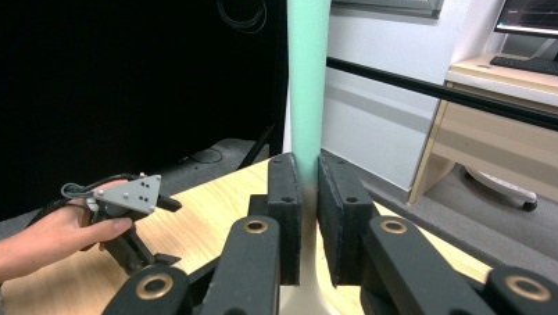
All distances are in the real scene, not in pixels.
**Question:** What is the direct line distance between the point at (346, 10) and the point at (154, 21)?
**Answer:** 93.6 centimetres

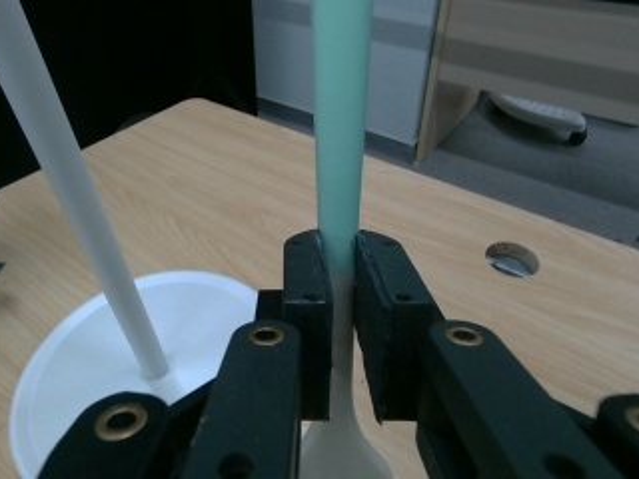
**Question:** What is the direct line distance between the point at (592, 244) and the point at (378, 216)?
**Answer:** 21.6 centimetres

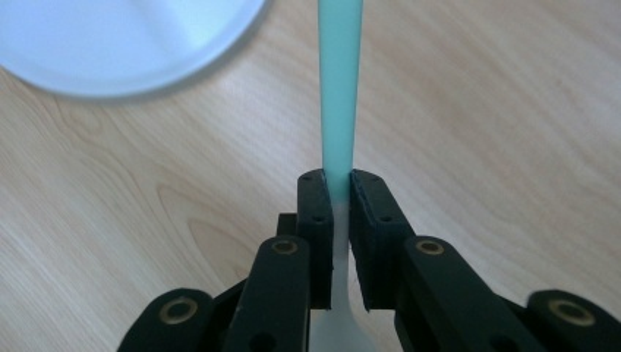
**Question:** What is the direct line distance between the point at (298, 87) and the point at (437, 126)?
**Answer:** 9.1 centimetres

